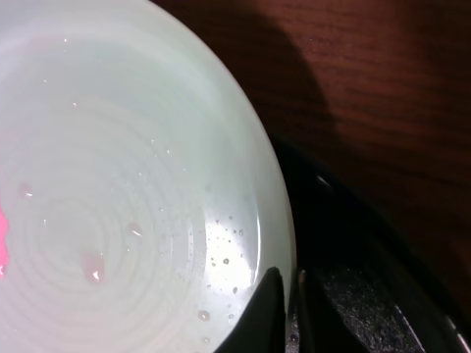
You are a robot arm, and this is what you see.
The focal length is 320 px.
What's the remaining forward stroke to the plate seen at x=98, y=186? The axial distance from the jaws to the plate seen at x=98, y=186 is 4.5 centimeters.
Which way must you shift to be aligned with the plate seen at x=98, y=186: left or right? For alignment with the plate seen at x=98, y=186, the direction of travel is left.
